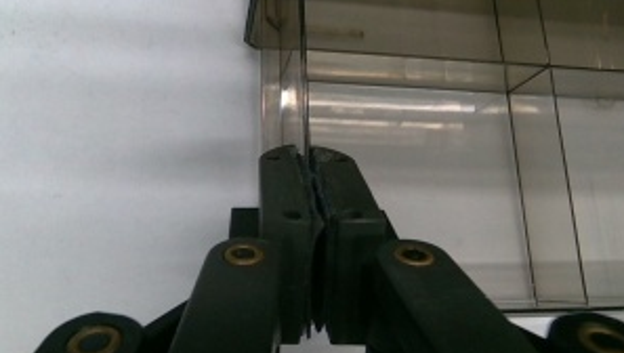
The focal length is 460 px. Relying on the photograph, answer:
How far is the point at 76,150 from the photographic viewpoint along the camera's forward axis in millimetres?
116

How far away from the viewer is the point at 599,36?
166 millimetres

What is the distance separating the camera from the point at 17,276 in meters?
0.104

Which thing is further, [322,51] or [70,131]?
[322,51]

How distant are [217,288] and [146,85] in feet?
0.269

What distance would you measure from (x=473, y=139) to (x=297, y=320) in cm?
8.9

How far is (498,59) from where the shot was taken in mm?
154

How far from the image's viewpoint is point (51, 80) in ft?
0.391

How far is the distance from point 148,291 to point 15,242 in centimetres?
3.5

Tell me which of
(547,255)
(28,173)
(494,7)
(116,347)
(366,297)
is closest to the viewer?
(116,347)

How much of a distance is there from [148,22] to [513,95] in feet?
0.377

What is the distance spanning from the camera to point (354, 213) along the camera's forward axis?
8.1 cm

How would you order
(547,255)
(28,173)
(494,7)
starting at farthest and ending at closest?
1. (494,7)
2. (547,255)
3. (28,173)

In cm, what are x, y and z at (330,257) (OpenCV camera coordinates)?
(0.3, 1.4, 7.9)

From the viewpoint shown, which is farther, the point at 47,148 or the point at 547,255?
the point at 547,255

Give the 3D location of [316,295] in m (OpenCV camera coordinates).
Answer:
(0.001, 0.022, 0.085)

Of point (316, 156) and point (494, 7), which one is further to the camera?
point (494, 7)

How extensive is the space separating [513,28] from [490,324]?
0.127 m

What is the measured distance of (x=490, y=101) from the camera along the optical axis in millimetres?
148

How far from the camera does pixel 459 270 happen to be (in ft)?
0.236

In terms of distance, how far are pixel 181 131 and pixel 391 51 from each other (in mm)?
70

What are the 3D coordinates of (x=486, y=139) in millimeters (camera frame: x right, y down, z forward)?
(52, -11, 143)

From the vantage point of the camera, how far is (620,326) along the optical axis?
0.212 feet
